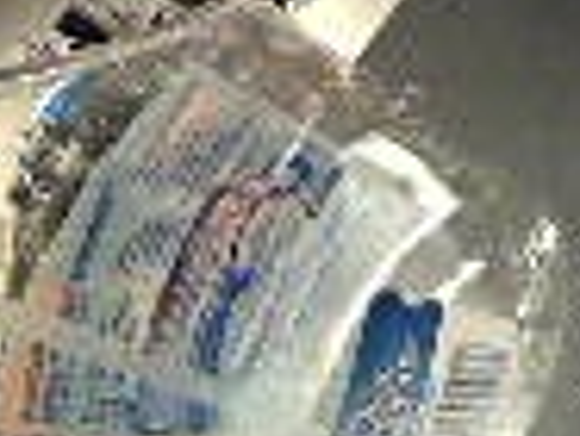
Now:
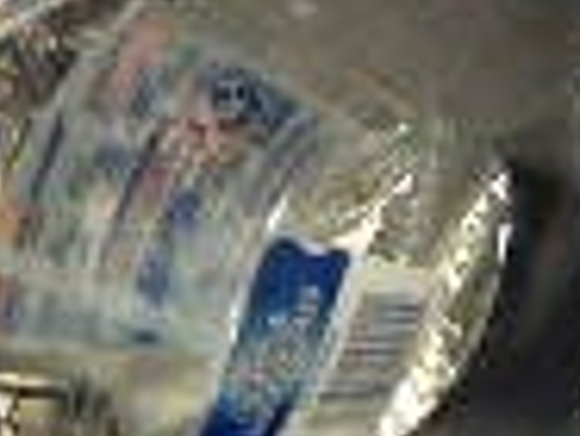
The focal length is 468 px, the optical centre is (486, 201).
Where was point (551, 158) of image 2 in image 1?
[571, 286]
